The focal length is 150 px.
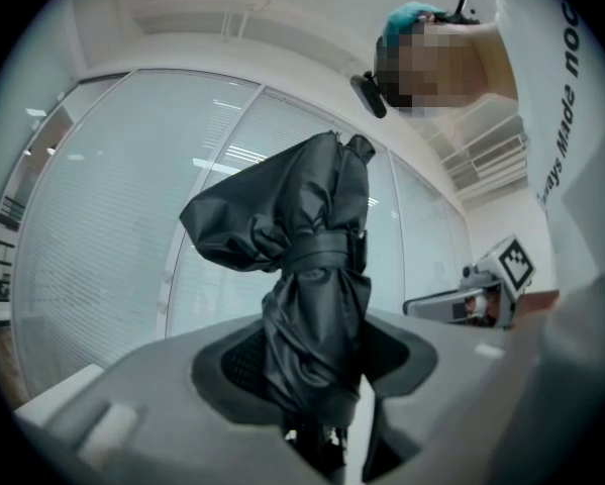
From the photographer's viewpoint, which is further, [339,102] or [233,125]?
[339,102]

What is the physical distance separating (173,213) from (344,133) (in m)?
1.184

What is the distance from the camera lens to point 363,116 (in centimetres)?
118.2

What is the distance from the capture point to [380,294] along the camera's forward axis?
29.03 inches

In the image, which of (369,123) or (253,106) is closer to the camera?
(253,106)

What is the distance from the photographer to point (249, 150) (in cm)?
62.0

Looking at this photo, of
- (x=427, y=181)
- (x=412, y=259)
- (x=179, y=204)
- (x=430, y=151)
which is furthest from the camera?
(x=430, y=151)

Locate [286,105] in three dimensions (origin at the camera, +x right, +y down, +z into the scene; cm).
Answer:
(-11.1, -91.5, 80.4)

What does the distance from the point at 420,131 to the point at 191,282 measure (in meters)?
3.429

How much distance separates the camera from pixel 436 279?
41.11 inches

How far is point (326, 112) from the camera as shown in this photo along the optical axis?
95.5 centimetres

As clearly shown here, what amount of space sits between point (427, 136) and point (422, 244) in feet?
7.821

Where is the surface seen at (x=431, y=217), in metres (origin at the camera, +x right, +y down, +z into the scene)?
(1.301, -0.241, 1.248)

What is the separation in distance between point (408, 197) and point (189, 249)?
1500 mm

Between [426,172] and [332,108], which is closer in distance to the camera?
[332,108]

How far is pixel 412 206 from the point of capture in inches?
43.50

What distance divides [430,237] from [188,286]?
169.7 cm

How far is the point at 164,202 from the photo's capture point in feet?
1.414

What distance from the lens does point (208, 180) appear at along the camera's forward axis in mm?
515

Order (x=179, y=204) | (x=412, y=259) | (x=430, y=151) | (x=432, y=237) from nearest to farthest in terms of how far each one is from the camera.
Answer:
1. (x=179, y=204)
2. (x=412, y=259)
3. (x=432, y=237)
4. (x=430, y=151)

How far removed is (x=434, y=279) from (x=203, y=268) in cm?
156.8

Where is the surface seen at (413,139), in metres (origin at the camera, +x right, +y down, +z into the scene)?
(1.631, -1.497, 1.666)

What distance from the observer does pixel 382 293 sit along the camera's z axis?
74.4cm
